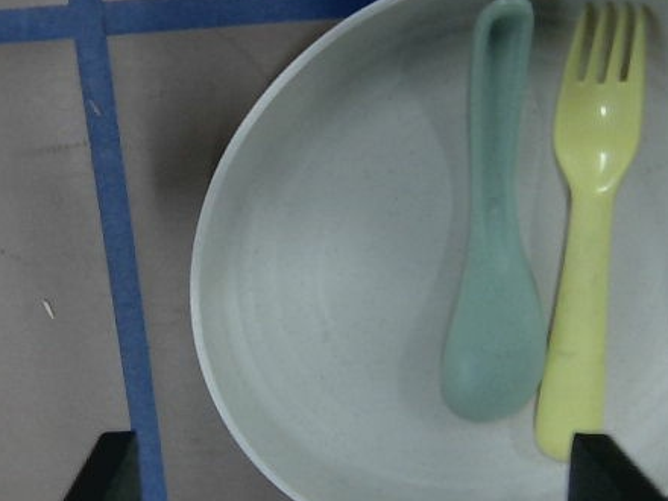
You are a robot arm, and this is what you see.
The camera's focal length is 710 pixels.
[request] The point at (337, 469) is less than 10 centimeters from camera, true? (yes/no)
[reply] No
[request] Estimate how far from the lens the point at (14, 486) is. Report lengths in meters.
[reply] Looking through the camera, the point at (14, 486) is about 0.279 meters away.
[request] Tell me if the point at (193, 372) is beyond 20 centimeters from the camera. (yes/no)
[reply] Yes
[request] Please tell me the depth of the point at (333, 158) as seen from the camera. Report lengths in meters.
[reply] From the lens, the point at (333, 158) is about 0.239 meters away.
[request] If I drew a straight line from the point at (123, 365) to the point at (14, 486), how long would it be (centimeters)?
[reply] From the point at (123, 365) to the point at (14, 486) it is 7.2 centimeters.
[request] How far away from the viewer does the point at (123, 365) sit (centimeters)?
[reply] The distance from the camera to the point at (123, 365) is 26.3 centimeters.
